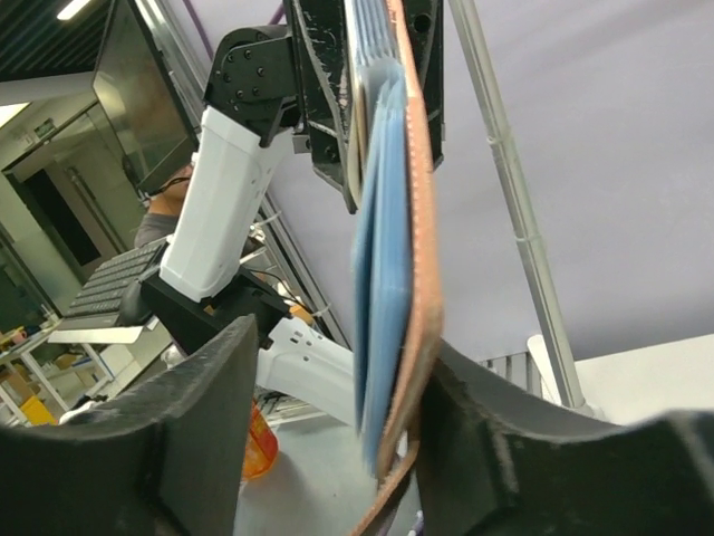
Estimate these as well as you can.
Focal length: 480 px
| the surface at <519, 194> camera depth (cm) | 46.2 |
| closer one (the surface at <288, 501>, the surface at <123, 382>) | surface at <288, 501> |
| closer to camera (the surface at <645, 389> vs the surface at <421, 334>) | surface at <421, 334> |
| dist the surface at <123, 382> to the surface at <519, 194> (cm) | 424.2 |
